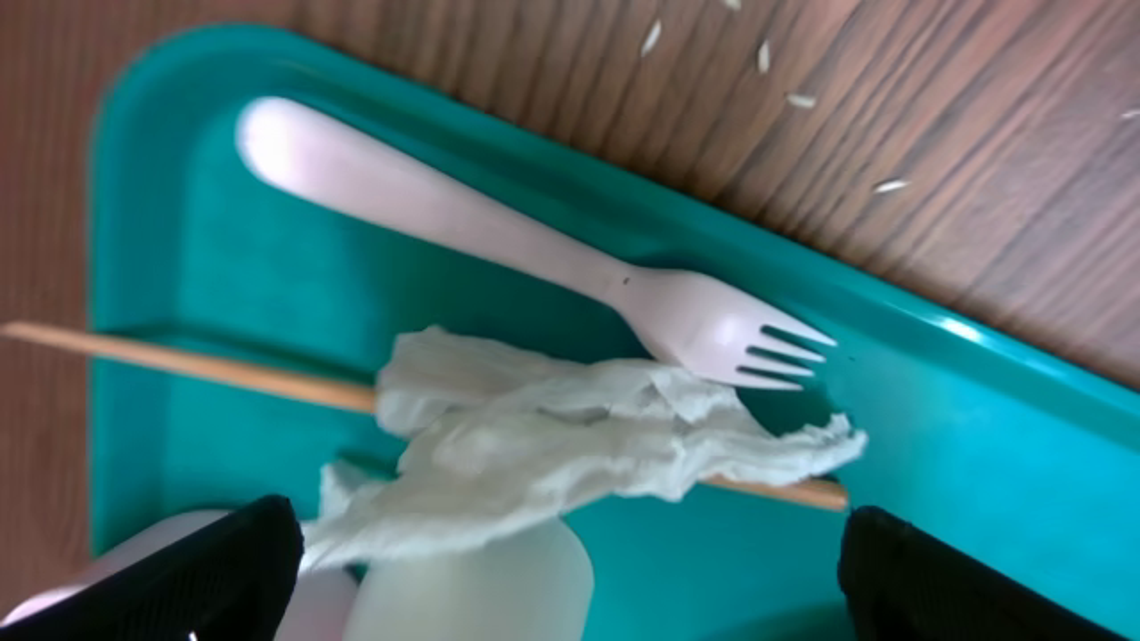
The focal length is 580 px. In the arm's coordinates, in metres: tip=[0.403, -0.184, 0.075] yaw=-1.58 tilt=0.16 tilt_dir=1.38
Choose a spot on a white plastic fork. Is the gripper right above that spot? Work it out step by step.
White plastic fork: pixel (695, 319)
Spot straight below the gripper: (602, 368)
Error right in the image ≈ 0.022 m
Error up in the image ≈ 0.013 m
Image right, in the arm's axes = (cos(yaw), sin(yaw)) = (cos(-1.58), sin(-1.58)) = (-0.009, -1.000)
Image up, in the arm's axes = (-sin(yaw), cos(yaw)) = (1.000, -0.009)
Move = error right · image right + error up · image up = 0.022 · (-0.009, -1.000) + 0.013 · (1.000, -0.009) = (0.013, -0.022) m
Target = tip + move = (0.403, -0.184) + (0.013, -0.022) = (0.416, -0.206) m
Distance to move = √(0.013² + (-0.022)²) = 0.026 m
Lined up (within 0.02 m)? 0.026 ≥ 0.02, so no
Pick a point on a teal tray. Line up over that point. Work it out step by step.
Teal tray: pixel (243, 275)
Spot straight below the gripper: (602, 368)
Error right in the image ≈ -0.106 m
Error up in the image ≈ 0.013 m
Image right, in the arm's axes = (cos(yaw), sin(yaw)) = (cos(-1.58), sin(-1.58)) = (-0.009, -1.000)
Image up, in the arm's axes = (-sin(yaw), cos(yaw)) = (1.000, -0.009)
Move = error right · image right + error up · image up = -0.106 · (-0.009, -1.000) + 0.013 · (1.000, -0.009) = (0.014, 0.106) m
Target = tip + move = (0.403, -0.184) + (0.014, 0.106) = (0.417, -0.078) m
Distance to move = √(0.014² + 0.106²) = 0.107 m
Lined up already (within 0.02 m)? 0.107 ≥ 0.02, so no
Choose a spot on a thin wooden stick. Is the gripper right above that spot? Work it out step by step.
Thin wooden stick: pixel (816, 492)
Spot straight below the gripper: (602, 368)
Error right in the image ≈ 0.063 m
Error up in the image ≈ -0.043 m
Image right, in the arm's axes = (cos(yaw), sin(yaw)) = (cos(-1.58), sin(-1.58)) = (-0.009, -1.000)
Image up, in the arm's axes = (-sin(yaw), cos(yaw)) = (1.000, -0.009)
Move = error right · image right + error up · image up = 0.063 · (-0.009, -1.000) + (-0.043) · (1.000, -0.009) = (-0.044, -0.063) m
Target = tip + move = (0.403, -0.184) + (-0.044, -0.063) = (0.359, -0.247) m
Distance to move = √((-0.044)² + (-0.063)²) = 0.077 m
Lined up (within 0.02 m)? 0.077 ≥ 0.02, so no
